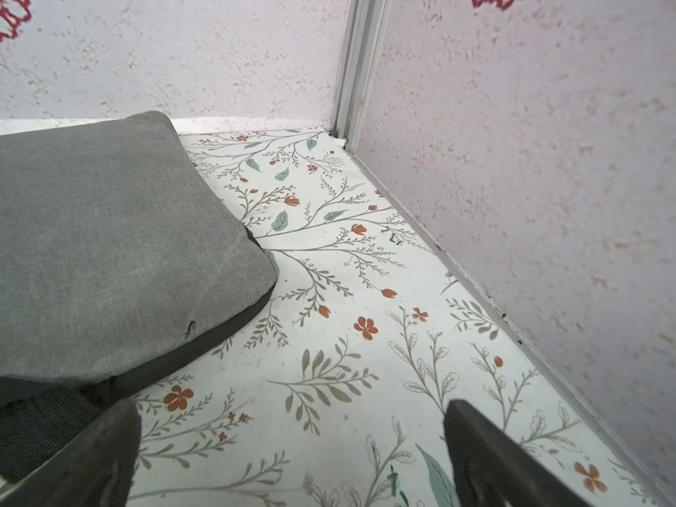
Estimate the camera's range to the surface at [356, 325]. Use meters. 0.232 meters
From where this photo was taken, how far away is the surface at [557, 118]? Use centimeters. 27.1 centimeters
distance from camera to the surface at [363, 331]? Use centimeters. 23.0 centimeters
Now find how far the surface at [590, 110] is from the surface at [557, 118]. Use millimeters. 21 millimeters
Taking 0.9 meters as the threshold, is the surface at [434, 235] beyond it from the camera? nope
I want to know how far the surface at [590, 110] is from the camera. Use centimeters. 25.3 centimeters
